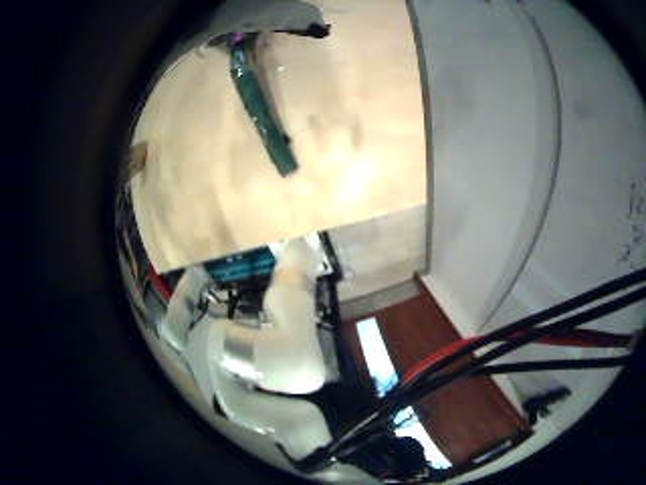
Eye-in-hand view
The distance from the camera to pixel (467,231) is 0.891 metres.
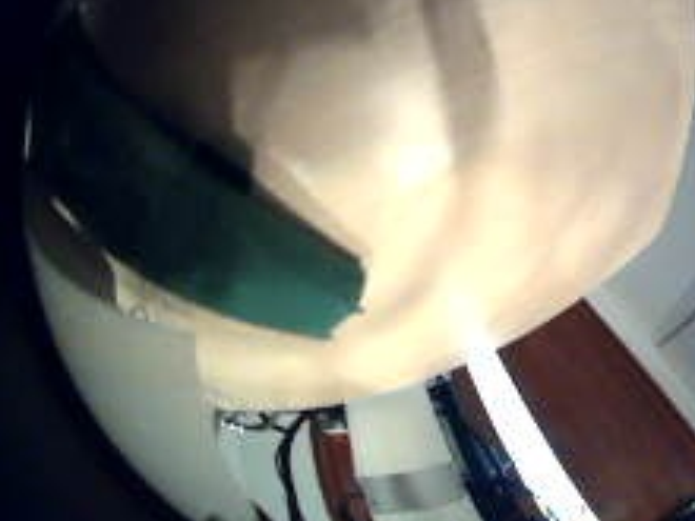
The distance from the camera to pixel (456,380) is 1.417 metres.
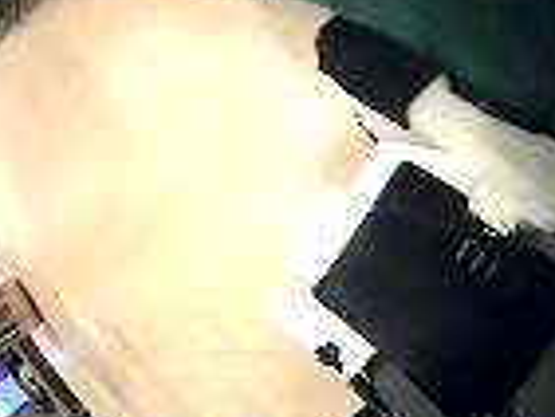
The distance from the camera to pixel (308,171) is 0.097 metres.
